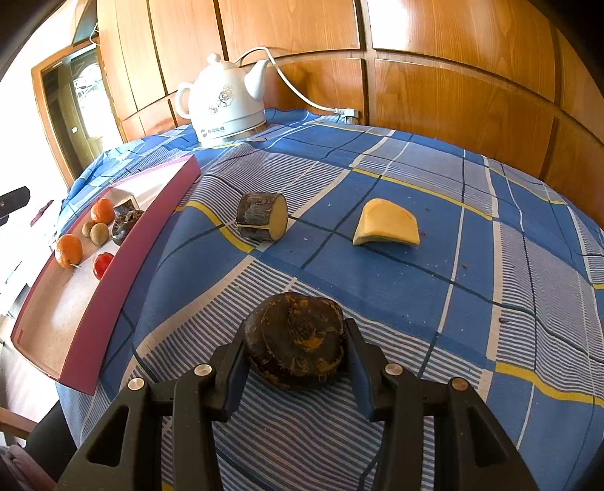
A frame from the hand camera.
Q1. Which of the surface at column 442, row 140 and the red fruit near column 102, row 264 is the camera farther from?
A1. the surface at column 442, row 140

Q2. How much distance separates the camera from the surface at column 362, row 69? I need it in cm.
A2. approx. 32.0 cm

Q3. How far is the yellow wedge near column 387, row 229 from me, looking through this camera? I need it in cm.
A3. approx. 14.2 cm

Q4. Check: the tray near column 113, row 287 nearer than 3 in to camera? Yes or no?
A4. no

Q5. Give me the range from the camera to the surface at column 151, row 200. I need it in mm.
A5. approx. 260 mm

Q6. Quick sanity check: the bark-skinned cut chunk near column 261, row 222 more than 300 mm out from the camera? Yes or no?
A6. no

